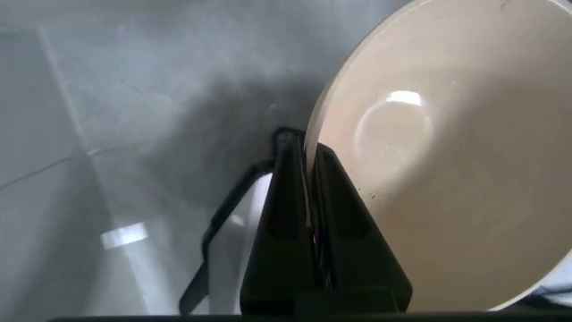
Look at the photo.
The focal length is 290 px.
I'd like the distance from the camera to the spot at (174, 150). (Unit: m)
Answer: Approximately 0.636 m.
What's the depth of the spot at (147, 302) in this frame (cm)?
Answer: Approximately 76.8 cm.
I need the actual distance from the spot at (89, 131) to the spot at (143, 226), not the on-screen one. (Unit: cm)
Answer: Approximately 24.6 cm.
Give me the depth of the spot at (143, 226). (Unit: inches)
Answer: Approximately 27.2 in.
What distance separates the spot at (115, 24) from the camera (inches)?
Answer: Approximately 21.1 in.
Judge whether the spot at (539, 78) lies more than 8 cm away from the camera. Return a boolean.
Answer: True
